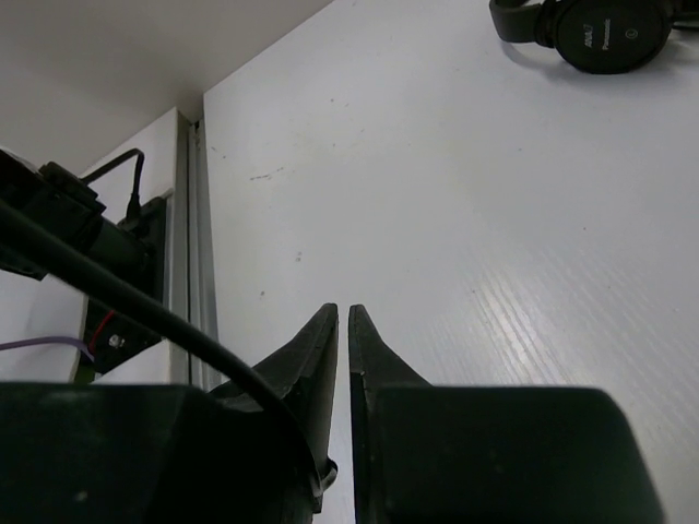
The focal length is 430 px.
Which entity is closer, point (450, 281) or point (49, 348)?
point (450, 281)

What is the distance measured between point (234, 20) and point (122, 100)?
0.622 feet

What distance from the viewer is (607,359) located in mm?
200

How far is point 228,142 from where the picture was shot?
49.1 cm

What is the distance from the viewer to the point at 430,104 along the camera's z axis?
36.0 centimetres

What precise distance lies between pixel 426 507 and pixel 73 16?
660 mm

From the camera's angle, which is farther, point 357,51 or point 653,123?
point 357,51

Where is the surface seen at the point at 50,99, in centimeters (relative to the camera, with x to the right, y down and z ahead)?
(-40.7, -21.0, 55.8)

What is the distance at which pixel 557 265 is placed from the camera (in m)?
0.236

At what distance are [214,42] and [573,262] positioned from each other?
53.6 centimetres

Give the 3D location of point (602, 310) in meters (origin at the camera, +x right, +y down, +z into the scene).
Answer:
(0.122, 0.026, 0.213)

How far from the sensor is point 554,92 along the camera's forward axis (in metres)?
0.303

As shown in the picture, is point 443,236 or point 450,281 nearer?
point 450,281

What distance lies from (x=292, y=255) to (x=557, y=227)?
0.193m

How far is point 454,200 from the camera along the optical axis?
294 millimetres

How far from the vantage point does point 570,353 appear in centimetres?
20.9

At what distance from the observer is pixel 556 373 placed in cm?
20.7
